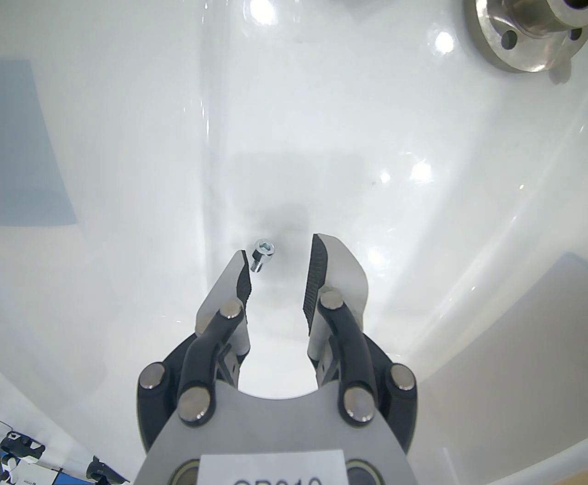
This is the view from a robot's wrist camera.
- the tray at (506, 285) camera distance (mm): 139
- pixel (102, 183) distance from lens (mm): 120
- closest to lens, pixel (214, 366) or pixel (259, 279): pixel (214, 366)
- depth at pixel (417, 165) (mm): 108
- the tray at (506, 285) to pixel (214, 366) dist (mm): 184
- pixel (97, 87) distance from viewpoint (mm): 95
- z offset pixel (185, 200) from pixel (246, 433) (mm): 73
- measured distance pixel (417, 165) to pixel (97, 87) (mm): 158
